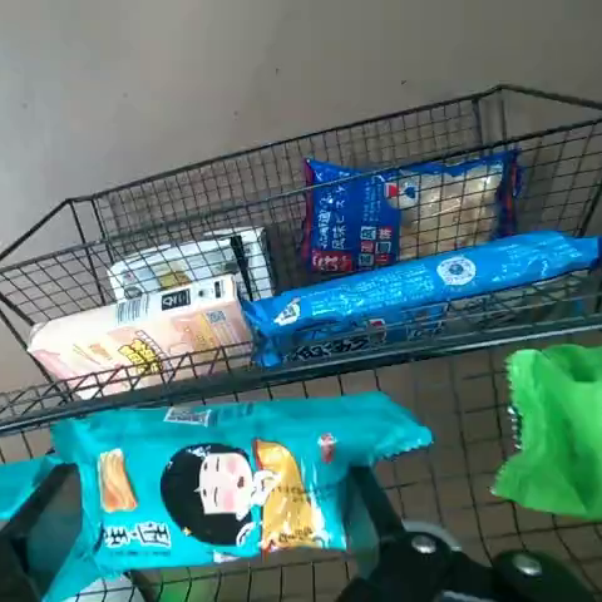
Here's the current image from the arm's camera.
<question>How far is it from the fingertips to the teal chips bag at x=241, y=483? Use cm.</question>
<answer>Approximately 1.5 centimetres.</answer>
